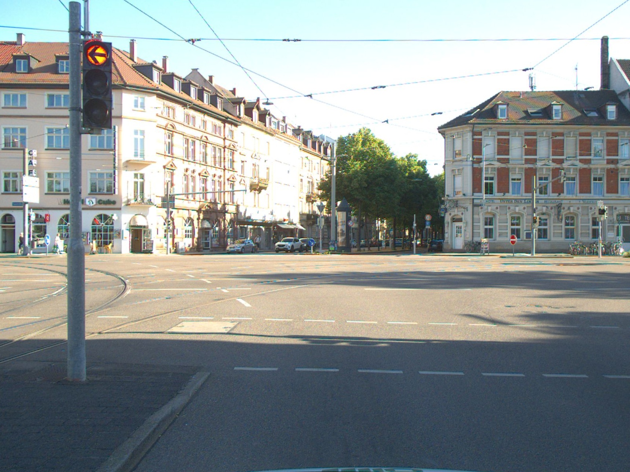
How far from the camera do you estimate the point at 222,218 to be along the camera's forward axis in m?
73.2

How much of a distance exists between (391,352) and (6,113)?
193 feet

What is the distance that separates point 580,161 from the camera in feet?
188

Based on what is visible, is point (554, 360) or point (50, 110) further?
point (50, 110)

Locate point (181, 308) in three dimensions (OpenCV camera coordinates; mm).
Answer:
(-2536, 1305, 12191)

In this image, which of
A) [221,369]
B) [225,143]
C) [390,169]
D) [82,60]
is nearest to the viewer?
[82,60]

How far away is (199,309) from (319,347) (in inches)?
168

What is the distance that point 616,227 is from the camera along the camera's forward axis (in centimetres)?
5697

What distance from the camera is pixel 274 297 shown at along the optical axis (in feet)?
47.0

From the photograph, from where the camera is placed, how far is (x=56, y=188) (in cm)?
5818

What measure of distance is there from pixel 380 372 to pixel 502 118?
54526 mm

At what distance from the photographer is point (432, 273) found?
73.5 ft

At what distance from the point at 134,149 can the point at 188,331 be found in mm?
51687

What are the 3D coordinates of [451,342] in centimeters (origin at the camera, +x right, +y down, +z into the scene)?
(193, 143, 893)

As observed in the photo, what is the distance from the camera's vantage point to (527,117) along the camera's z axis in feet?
190

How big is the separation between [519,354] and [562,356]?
52 cm

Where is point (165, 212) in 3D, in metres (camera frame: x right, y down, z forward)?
(-14.25, -2.08, 61.04)

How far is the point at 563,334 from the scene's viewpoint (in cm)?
972

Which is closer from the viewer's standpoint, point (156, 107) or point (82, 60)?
point (82, 60)

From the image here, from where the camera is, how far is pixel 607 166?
57.1 metres

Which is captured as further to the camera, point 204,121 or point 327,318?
point 204,121

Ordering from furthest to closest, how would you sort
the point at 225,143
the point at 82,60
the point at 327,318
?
1. the point at 225,143
2. the point at 327,318
3. the point at 82,60

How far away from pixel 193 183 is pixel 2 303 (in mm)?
54794
